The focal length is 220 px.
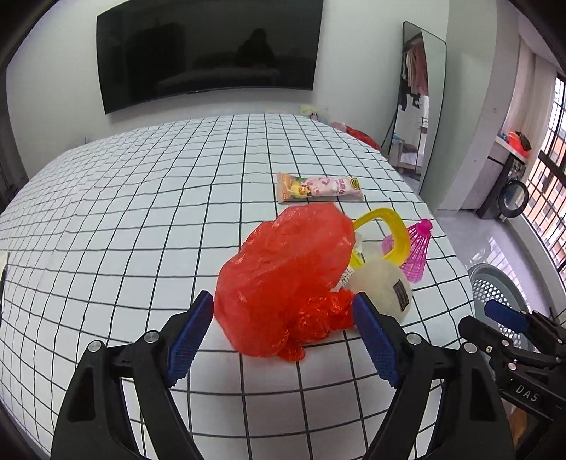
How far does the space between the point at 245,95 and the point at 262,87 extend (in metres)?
0.122

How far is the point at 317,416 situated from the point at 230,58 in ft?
4.673

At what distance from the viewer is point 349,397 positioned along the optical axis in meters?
0.137

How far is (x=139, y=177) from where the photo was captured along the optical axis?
1.078 feet

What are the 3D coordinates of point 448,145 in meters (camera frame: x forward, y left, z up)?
(1.176, -1.234, 0.686)

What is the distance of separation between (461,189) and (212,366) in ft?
6.420

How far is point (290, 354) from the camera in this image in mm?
149

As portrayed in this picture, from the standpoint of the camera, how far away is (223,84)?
3.319ft

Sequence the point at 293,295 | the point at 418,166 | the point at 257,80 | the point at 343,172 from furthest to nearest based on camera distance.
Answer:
the point at 418,166 > the point at 257,80 > the point at 343,172 > the point at 293,295

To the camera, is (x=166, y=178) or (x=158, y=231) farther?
(x=166, y=178)

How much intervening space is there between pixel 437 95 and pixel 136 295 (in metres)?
1.887

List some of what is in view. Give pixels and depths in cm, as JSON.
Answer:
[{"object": "red plastic bag", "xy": [283, 280], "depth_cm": 11.3}]

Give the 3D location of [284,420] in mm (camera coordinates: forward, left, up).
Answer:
(124, -1, -142)

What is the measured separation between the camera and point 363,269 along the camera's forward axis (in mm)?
172

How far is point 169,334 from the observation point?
72 mm

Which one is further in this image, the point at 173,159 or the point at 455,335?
the point at 173,159

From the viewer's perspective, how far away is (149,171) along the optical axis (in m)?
0.341

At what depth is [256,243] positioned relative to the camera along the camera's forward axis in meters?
0.120
